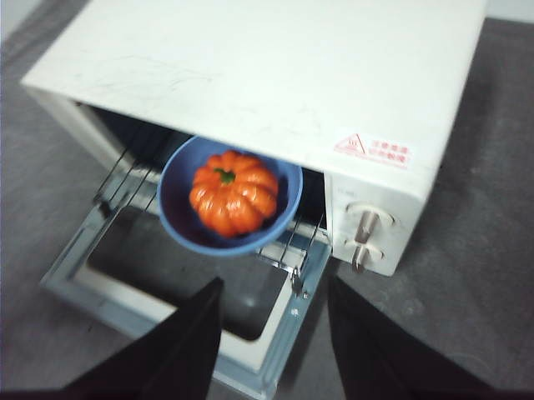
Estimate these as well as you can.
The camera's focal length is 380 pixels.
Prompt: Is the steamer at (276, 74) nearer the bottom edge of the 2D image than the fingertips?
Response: No.

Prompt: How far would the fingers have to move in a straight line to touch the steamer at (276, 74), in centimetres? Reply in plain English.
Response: From the end effector fingertips to the steamer at (276, 74) it is 21 centimetres.

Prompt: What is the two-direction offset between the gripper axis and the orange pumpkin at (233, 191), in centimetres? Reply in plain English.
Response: The sideways and vertical offset from the gripper's axis to the orange pumpkin at (233, 191) is 4 centimetres to the left and 4 centimetres down.

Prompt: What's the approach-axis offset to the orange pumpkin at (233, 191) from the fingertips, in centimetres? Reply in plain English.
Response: The gripper's remaining advance to be level with the orange pumpkin at (233, 191) is 20 centimetres.

